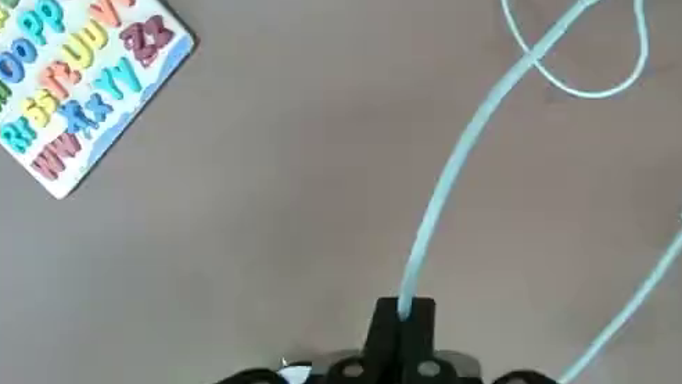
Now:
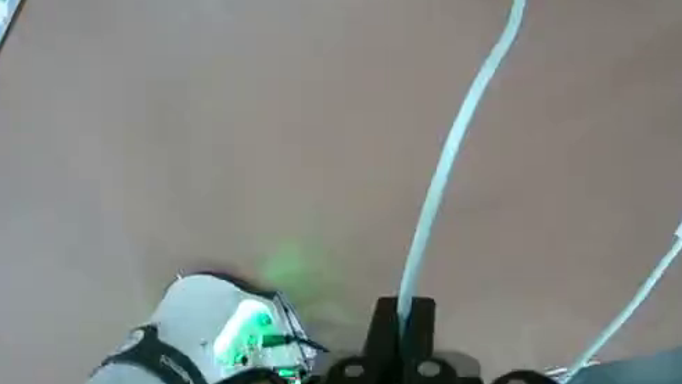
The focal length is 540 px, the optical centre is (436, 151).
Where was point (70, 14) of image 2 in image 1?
[207, 112]
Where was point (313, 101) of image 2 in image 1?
[464, 234]
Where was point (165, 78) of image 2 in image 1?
[304, 187]
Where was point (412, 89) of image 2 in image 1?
[573, 239]
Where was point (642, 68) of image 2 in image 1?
out of view
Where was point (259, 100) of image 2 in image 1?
[404, 224]
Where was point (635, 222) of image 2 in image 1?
out of view
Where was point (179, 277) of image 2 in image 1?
[284, 361]
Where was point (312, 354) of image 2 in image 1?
out of view
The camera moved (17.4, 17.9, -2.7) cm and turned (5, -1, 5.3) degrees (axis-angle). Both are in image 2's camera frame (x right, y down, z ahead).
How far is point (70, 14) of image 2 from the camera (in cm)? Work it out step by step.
In image 1: (207, 112)
Lens distortion: small
Corrected for the turn = (207, 112) rotated by (-5, 1, -5.3) degrees = (218, 180)
Shift in y = 180 - 14 = 166 px
Pixels from centre = 180 - 151 = 29 px
Depth = (focal length * move down - pixels from centre * move ahead) / shift = (540 * 17.9 - 29 * (-2.7)) / 166 = (9666 - (-78.3)) / 166 = 9744.3 / 166 = 58.7 cm
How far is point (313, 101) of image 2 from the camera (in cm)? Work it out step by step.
In image 1: (464, 234)
Lens distortion: small
Corrected for the turn = (464, 234) rotated by (-5, 1, -5.3) degrees = (484, 280)
Shift in y = 280 - 101 = 179 px
Pixels from centre = 280 - 151 = 129 px
Depth = (focal length * move down - pixels from centre * move ahead) / shift = (540 * 17.9 - 129 * (-2.7)) / 179 = (9666 - (-348.3)) / 179 = 10014.3 / 179 = 55.9 cm
